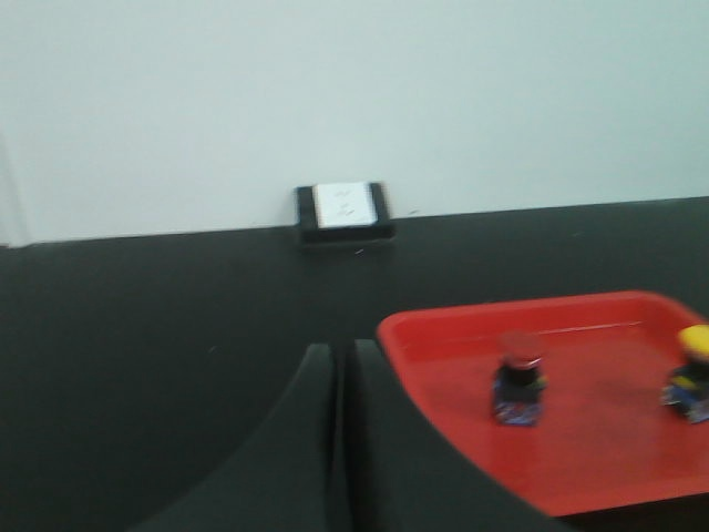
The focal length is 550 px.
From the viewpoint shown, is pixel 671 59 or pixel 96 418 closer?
pixel 96 418

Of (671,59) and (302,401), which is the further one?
(671,59)

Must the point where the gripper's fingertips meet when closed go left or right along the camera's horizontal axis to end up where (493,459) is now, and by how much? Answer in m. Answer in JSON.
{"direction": "right", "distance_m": 0.118}

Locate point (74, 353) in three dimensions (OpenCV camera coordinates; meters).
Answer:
(-0.290, 0.119, 0.592)

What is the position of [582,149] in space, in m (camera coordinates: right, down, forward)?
(0.411, -0.162, 0.956)

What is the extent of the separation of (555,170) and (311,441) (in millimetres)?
973

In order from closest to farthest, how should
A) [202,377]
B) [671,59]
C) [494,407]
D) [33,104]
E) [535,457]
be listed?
1. [535,457]
2. [494,407]
3. [202,377]
4. [33,104]
5. [671,59]

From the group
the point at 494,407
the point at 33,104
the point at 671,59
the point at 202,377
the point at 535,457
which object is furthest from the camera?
the point at 671,59

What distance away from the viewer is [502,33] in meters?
0.854

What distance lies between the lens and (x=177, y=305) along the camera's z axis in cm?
68.1

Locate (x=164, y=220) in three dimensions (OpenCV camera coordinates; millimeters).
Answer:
(-290, -36, 885)

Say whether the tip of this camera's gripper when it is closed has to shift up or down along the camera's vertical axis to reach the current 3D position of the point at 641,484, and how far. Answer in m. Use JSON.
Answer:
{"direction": "down", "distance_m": 0.136}

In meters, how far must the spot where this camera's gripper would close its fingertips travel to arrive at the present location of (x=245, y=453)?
0.046

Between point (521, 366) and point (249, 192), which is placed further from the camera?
point (249, 192)

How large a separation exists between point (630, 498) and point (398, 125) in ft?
2.091

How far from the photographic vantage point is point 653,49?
906 millimetres

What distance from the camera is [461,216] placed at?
945mm

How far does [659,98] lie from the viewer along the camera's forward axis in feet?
3.098

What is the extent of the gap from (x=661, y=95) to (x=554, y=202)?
24.7cm

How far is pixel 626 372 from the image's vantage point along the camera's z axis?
53.9cm

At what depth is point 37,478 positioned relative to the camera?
435 millimetres

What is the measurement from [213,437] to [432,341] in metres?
0.245

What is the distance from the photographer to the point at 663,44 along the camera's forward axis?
0.906 meters

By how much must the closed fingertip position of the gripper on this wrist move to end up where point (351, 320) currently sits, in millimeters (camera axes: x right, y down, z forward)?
(8, 62, 520)

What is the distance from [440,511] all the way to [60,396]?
55.6 cm

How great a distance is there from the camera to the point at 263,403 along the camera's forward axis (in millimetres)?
511

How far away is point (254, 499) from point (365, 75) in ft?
2.732
